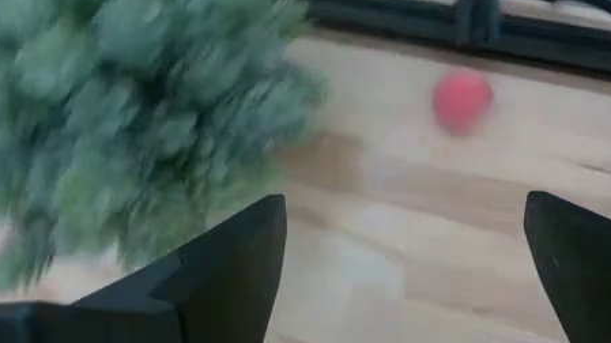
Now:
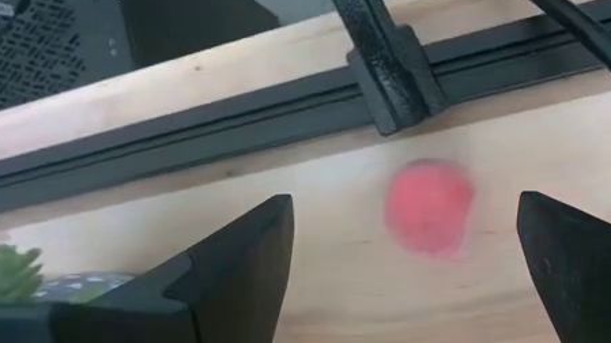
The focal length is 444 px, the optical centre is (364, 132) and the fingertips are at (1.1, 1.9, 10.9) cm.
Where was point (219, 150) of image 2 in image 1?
[348, 20]
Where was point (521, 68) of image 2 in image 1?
[551, 47]
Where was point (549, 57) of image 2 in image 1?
[569, 48]
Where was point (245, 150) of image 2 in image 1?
[364, 26]
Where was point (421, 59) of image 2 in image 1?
[497, 18]
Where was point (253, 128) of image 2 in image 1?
[377, 16]
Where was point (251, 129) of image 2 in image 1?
[375, 16]
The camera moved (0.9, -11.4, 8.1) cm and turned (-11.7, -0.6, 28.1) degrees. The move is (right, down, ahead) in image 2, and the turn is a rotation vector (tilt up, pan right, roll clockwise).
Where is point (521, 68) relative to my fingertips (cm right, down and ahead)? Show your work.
Match in image 1: (551, 47)
Lens distortion: small
Without the rotation = (551, 47) rotated by (11.7, 0.6, -28.1) degrees = (482, -138)
Shift in y = -138 - 68 = -206 px
Pixels from centre = -138 - 132 = -270 px
Depth = (focal length · move down - pixels from centre · move ahead) / shift = (444 · (-11.4) - (-270) · 8.1) / (-206) = (-5061.6 - (-2187)) / (-206) = -2874.6 / (-206) = 14.0 cm
Right of the camera = (x - centre x) · depth / focal length = (521 - 364) · 14.0 / 444 = 5.0 cm
Down from the camera = (y - centre y) · depth / focal length = (68 - 132) · 14.0 / 444 = -2.0 cm
From the fingertips = (right, down, depth) - fingertips = (5.0, -2.0, 14.0) - (1.1, 1.9, 10.9) = (3.9, -3.9, 3.1) cm
Between the fingers? no
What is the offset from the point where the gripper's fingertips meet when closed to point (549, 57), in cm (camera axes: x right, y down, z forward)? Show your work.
Match in image 1: (569, 48)
Lens distortion: small
Without the rotation = (569, 48) rotated by (11.7, 0.6, -28.1) degrees = (500, -147)
Shift in y = -147 - 57 = -204 px
Pixels from centre = -147 - 132 = -279 px
Depth = (focal length · move down - pixels from centre · move ahead) / shift = (444 · (-11.4) - (-279) · 8.1) / (-204) = (-5061.6 - (-2259.9)) / (-204) = -2801.7 / (-204) = 13.7 cm
Right of the camera = (x - centre x) · depth / focal length = (549 - 364) · 13.7 / 444 = 5.7 cm
Down from the camera = (y - centre y) · depth / focal length = (57 - 132) · 13.7 / 444 = -2.3 cm
From the fingertips = (right, down, depth) - fingertips = (5.7, -2.3, 13.7) - (1.1, 1.9, 10.9) = (4.6, -4.2, 2.8) cm
Between the fingers? no
